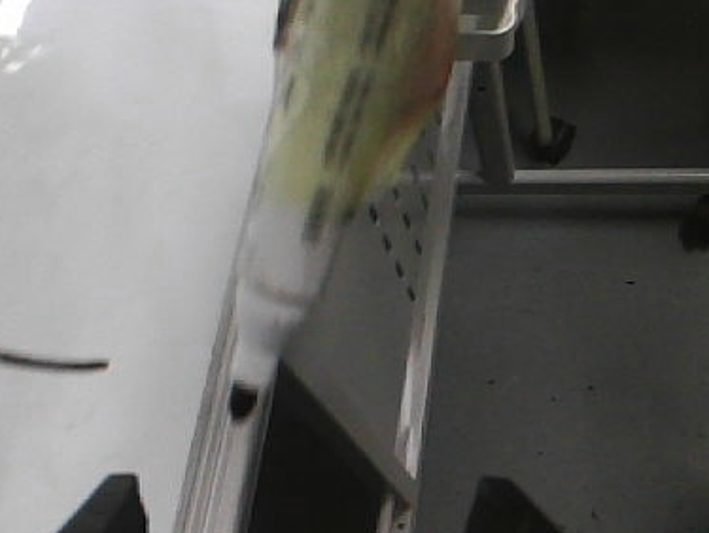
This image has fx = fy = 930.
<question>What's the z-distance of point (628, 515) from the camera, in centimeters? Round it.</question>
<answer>102 cm</answer>
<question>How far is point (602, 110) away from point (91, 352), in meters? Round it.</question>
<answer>1.09 m</answer>
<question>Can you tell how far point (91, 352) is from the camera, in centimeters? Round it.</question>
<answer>26 cm</answer>
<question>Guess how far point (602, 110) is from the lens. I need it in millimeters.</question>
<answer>1248 mm</answer>
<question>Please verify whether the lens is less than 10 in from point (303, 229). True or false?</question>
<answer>True</answer>
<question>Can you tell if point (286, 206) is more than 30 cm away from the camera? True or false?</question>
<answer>False</answer>
